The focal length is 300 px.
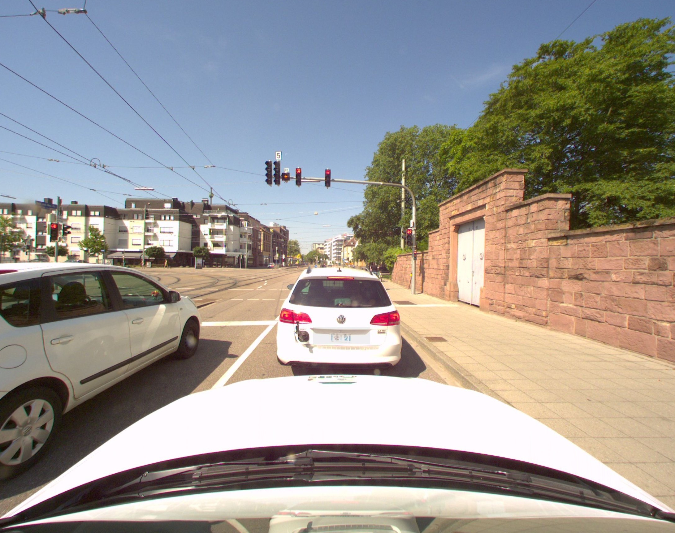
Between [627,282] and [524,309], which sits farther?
[524,309]

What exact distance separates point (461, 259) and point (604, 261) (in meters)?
6.12

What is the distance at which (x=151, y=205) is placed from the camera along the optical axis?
66.4 meters

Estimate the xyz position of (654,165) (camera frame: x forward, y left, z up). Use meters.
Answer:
(11.19, -11.45, 3.64)

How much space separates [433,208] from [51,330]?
20919 millimetres

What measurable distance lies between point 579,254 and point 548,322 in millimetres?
1611

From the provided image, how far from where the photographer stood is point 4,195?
108 ft

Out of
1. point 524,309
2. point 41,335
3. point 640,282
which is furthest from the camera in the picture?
point 524,309

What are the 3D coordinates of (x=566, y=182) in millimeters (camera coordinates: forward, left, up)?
(12433, -9252, 3389)

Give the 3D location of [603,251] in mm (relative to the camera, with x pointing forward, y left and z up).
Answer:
(5269, -4527, 252)

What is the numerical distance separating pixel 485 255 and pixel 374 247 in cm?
3039

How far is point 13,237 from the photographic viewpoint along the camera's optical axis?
53.0 meters

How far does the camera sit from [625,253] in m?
4.89

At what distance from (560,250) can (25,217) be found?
287 ft

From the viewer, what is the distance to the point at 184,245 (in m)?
67.0

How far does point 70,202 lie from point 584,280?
288 feet

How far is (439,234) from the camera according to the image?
505 inches

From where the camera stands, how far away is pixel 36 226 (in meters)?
59.6

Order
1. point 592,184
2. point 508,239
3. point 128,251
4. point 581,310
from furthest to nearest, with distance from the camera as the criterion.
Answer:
1. point 128,251
2. point 592,184
3. point 508,239
4. point 581,310

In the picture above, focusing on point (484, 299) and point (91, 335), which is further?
point (484, 299)

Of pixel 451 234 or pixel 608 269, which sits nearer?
pixel 608 269

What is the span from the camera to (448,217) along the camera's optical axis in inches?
467

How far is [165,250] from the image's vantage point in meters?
62.1
